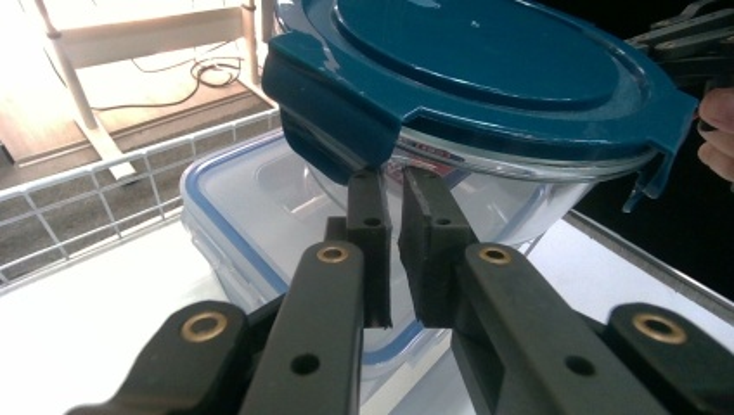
Of point [366, 165] and point [11, 132], the more distant from the viewpoint is point [11, 132].
The scene depth at point [89, 18] is 1373 millimetres.
In camera coordinates, point [480, 279] has a depth of 71 millimetres.
